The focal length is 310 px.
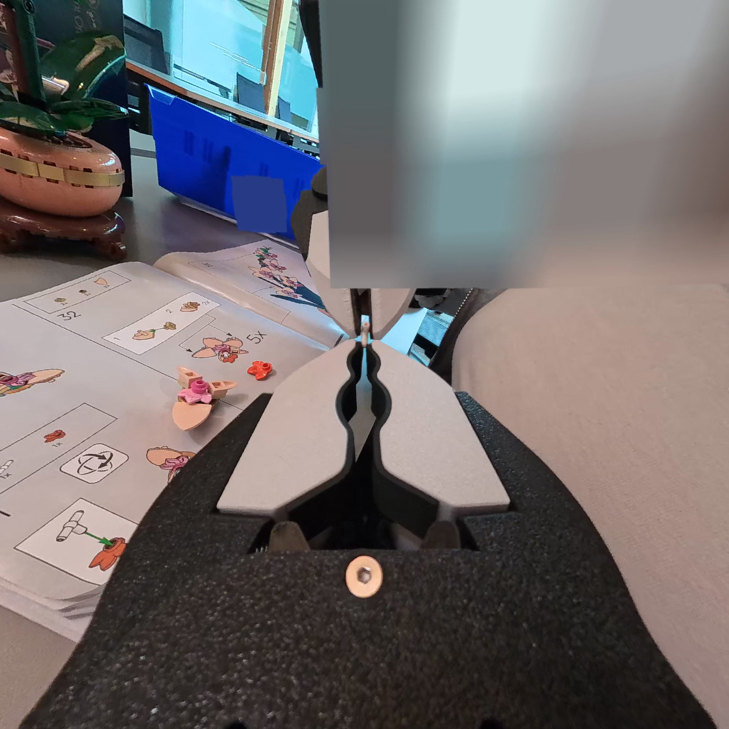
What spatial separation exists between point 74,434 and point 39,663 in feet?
0.259

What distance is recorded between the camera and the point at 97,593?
0.308 feet

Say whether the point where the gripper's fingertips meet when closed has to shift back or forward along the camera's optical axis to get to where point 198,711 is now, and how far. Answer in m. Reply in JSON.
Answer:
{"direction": "back", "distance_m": 0.106}

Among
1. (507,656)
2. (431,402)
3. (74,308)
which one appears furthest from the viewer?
(74,308)

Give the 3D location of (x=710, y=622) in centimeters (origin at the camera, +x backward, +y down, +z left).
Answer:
(-7.3, 6.2, -8.3)

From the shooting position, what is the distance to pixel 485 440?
79mm

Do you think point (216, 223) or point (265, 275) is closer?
point (265, 275)

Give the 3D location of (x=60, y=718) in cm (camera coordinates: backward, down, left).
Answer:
(-4.0, 4.6, 4.0)

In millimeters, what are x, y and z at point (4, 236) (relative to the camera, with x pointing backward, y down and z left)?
(-202, -84, 238)

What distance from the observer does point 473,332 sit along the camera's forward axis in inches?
8.26

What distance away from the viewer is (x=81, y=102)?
18.9cm

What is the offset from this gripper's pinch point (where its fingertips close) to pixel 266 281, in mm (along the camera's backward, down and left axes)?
(-170, -76, 101)

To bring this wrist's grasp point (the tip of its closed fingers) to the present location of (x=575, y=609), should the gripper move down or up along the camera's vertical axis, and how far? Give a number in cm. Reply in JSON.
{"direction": "down", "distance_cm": 4.6}

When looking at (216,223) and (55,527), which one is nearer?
(55,527)

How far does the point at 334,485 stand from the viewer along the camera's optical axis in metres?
0.069

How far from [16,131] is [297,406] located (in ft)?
0.867

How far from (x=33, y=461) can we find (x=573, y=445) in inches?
8.26

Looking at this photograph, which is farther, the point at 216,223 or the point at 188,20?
the point at 188,20

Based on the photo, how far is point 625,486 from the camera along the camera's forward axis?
9.9 centimetres

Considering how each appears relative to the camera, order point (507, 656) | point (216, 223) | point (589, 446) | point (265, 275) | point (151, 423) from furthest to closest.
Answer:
point (216, 223) > point (265, 275) > point (151, 423) > point (589, 446) > point (507, 656)

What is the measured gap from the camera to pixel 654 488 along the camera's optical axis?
93 millimetres

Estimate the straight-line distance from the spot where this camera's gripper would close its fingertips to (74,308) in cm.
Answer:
18.6

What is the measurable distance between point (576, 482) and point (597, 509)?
0.011 metres

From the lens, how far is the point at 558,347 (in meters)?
0.153

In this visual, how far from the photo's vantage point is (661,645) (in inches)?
3.02

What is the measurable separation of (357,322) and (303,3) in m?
0.149

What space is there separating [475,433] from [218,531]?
6.3cm
